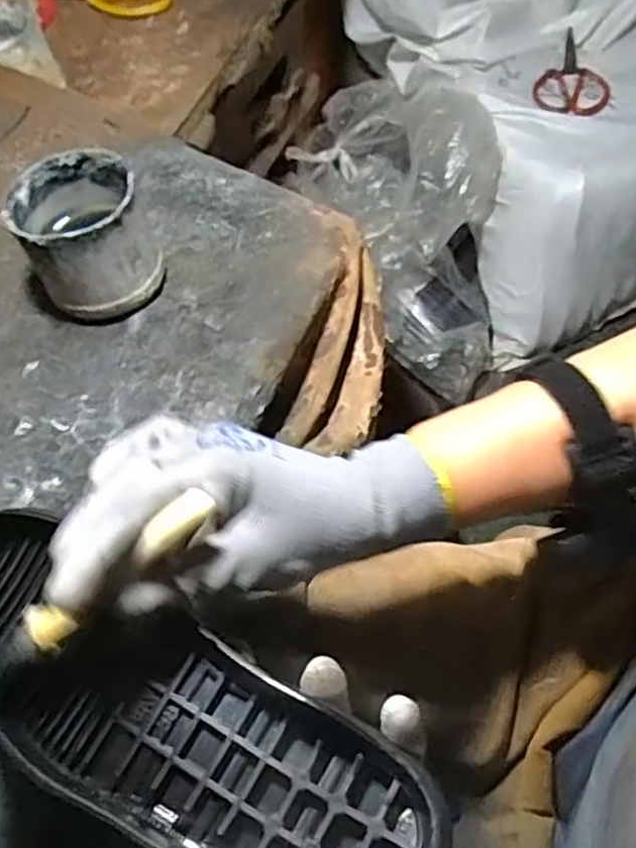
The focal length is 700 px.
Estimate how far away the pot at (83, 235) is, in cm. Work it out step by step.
Opposite edges: (48, 156), (128, 315)
Physical size ≈ 13.3 cm
Apparent size = √((128 - 48)² + (315 - 156)²) = 178 px
Distance = focal length × physical size / apparent size = 700 × 13.3 / 178 = 52.3 cm
